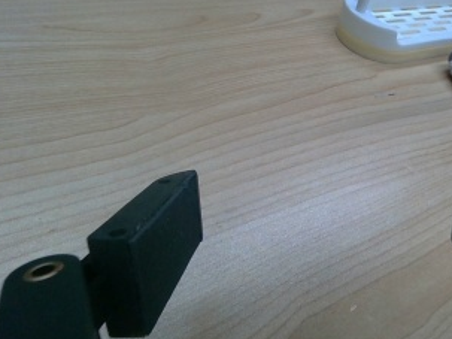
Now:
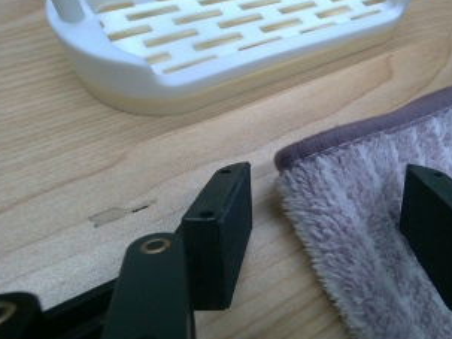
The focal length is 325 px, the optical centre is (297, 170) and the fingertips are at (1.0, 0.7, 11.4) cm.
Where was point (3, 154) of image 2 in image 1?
[325, 66]
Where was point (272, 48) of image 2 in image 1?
[443, 35]
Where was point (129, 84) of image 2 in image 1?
[383, 41]
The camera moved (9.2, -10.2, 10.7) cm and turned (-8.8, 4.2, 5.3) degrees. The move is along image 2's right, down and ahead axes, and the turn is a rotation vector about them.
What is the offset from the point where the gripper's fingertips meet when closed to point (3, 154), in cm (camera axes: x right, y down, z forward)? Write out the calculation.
In image 1: (325, 66)
Lens distortion: small
Corrected for the turn = (325, 66) rotated by (8.8, -4.2, -5.3) degrees = (289, 7)
Disparity in x = 289 − 3 = 286 px
Pixels from centre = 289 − 297 = -8 px
Depth = (focal length × move right − pixels from centre × move ahead) / disparity = (325 × 9.2 − (-8) × 10.7) / 286 = (2990 − (-85.6)) / 286 = 3075.6 / 286 = 10.8 cm
Right of the camera = (x − centre x) × depth / focal length = (3 − 297) × 10.8 / 325 = -9.8 cm
Down from the camera = (y − centre y) × depth / focal length = (154 − 170) × 10.8 / 325 = -0.5 cm
From the fingertips = (right, down, depth) − fingertips = (-9.8, -0.5, 10.8) − (1.0, 0.7, 11.4) = (-10.8, -1.2, -0.6) cm
Between the fingers? no
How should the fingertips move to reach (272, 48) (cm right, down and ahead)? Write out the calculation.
In image 1: (443, 35)
Lens distortion: small
Corrected for the turn = (443, 35) rotated by (8.8, -4.2, -5.3) degrees = (410, -36)
Disparity in x = 410 − 272 = 138 px
Pixels from centre = 410 − 297 = 113 px
Depth = (focal length × move right − pixels from centre × move ahead) / disparity = (325 × 9.2 − 113 × 10.7) / 138 = (2990 − 1209.1) / 138 = 1780.9 / 138 = 12.9 cm
Right of the camera = (x − centre x) × depth / focal length = (272 − 297) × 12.9 / 325 = -1.0 cm
Down from the camera = (y − centre y) × depth / focal length = (48 − 170) × 12.9 / 325 = -4.8 cm
From the fingertips = (right, down, depth) − fingertips = (-1.0, -4.8, 12.9) − (1.0, 0.7, 11.4) = (-2.0, -5.5, 1.5) cm
Between the fingers? no
